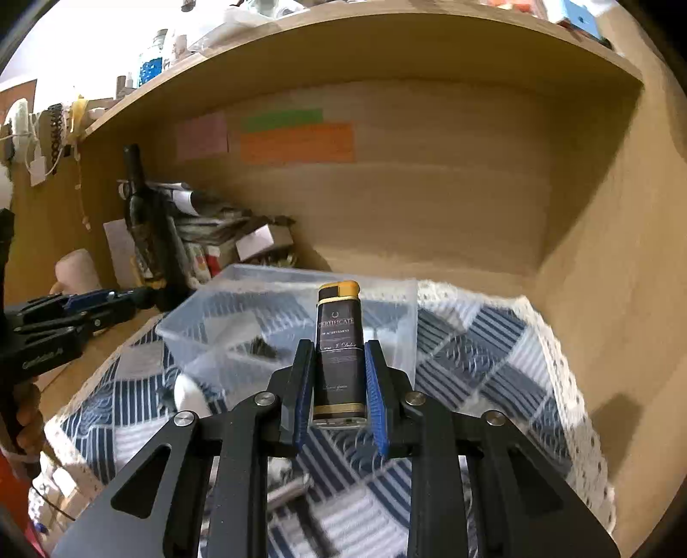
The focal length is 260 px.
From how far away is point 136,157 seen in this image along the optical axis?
28.8 centimetres

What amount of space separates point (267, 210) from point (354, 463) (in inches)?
16.47

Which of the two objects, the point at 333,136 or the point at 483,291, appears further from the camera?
the point at 483,291

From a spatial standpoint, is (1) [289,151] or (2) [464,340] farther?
(1) [289,151]

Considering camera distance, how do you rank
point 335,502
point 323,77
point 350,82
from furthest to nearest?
point 350,82 > point 323,77 > point 335,502

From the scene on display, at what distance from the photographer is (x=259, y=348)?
0.959 feet

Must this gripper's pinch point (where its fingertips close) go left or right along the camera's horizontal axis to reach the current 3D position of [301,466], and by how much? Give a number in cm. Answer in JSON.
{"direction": "left", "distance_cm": 3.1}

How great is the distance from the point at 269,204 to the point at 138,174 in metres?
0.242

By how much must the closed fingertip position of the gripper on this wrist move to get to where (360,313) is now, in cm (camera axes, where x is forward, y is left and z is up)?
(0.1, -1.0, 2.2)

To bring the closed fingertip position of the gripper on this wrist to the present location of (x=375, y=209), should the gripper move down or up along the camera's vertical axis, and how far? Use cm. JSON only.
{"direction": "up", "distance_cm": 15.5}

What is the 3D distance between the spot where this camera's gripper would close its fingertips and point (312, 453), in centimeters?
13.0

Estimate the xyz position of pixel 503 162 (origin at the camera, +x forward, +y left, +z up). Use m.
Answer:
(0.299, -0.242, 0.177)

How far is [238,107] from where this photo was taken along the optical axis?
37.0 cm

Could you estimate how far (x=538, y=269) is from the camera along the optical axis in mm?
341

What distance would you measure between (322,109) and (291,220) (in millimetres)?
199

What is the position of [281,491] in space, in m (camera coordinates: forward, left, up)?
(0.153, 0.042, -0.158)

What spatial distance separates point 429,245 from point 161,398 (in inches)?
17.02

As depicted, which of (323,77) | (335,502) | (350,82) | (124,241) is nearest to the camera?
(335,502)

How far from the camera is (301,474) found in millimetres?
177

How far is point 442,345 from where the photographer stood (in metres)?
0.302

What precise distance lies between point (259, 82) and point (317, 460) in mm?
441

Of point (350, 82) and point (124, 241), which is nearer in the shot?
point (350, 82)

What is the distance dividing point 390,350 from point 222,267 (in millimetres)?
300

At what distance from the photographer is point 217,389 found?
25.5 cm

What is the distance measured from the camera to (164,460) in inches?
2.01

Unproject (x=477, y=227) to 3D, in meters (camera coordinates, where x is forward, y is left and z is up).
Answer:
(0.361, -0.217, 0.088)

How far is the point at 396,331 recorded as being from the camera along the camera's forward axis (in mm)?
336
